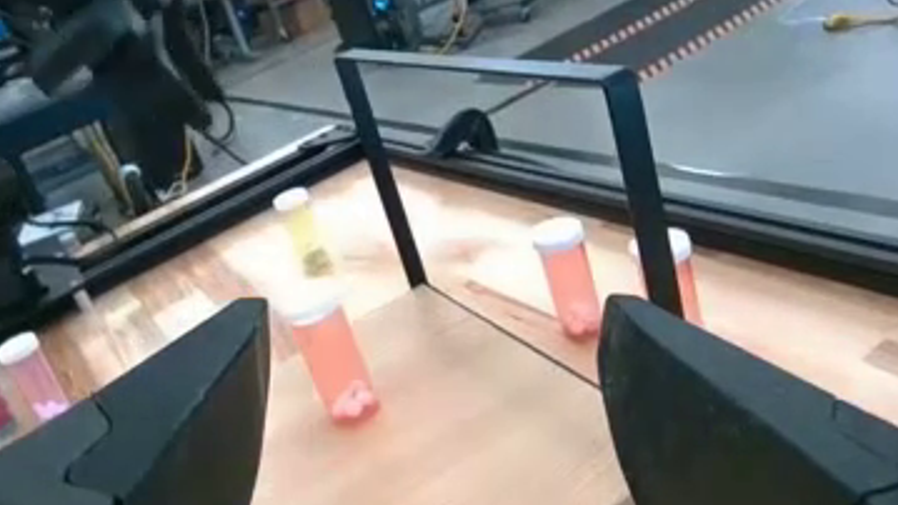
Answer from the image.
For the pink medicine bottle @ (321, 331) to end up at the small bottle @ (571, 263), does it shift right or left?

right

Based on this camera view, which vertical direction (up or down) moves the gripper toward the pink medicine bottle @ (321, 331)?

down

